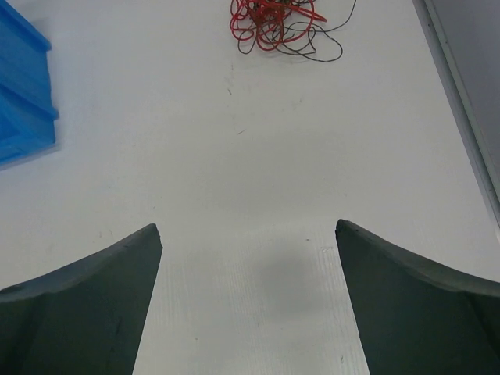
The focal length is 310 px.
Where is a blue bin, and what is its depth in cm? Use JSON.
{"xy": [28, 115], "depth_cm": 41.5}
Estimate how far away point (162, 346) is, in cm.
37.7
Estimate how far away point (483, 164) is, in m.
0.391
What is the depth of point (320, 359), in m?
0.352
